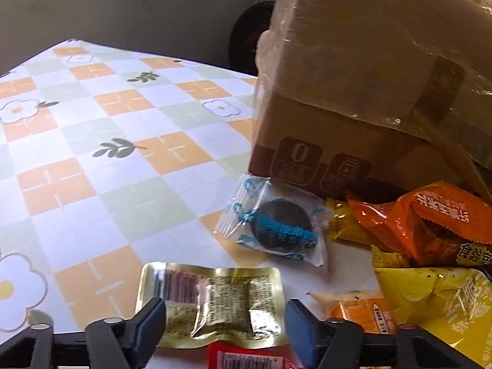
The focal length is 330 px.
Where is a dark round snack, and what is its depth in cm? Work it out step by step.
Pixel: (280, 224)
Edge pixels: (271, 200), (290, 252)
Apparent size = √((290 - 271)² + (252 - 200)²) = 55 px
Real size ≈ 3.9 cm
Distance from the camera = focal length · real size / apparent size = 330 · 3.9 / 55 = 23.4 cm
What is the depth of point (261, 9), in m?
1.114
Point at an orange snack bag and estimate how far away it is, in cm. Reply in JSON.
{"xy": [438, 224], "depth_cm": 17.3}
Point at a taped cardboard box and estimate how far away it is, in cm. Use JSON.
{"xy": [384, 54], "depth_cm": 18.6}
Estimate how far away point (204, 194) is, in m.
0.263
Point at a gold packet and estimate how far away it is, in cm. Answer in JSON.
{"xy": [211, 304], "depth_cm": 19.1}
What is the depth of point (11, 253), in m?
0.189
